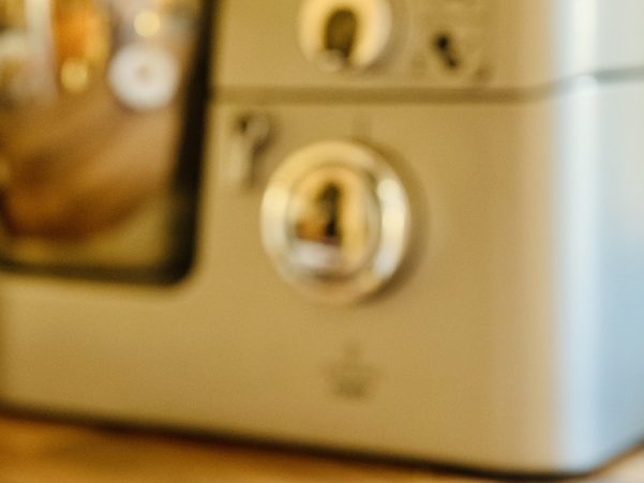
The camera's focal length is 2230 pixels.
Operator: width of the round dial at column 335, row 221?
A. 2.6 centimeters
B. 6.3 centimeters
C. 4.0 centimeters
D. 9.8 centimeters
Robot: B. 6.3 centimeters
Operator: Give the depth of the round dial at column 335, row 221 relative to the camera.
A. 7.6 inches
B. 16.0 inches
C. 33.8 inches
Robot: C. 33.8 inches
